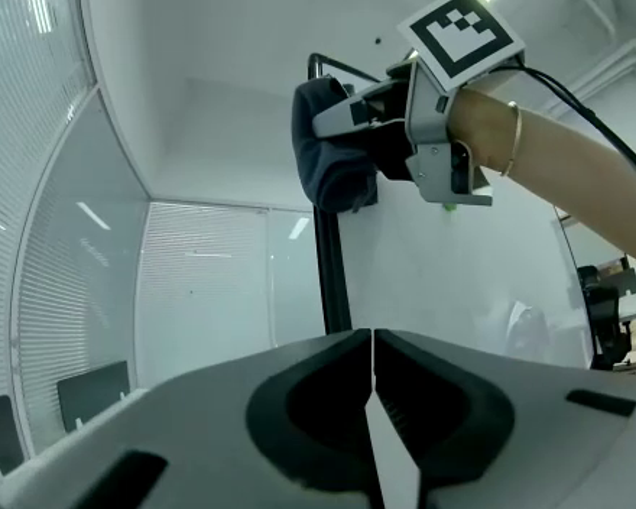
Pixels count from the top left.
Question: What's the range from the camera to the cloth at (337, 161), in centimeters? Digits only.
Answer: 16.5

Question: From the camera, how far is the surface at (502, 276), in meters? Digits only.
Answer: 0.285

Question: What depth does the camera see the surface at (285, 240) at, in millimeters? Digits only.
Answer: 2196

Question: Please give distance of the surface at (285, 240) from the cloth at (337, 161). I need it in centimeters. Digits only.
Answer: 205.9

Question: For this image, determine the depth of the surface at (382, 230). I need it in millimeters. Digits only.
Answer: 220

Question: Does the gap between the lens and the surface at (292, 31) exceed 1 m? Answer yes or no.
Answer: yes

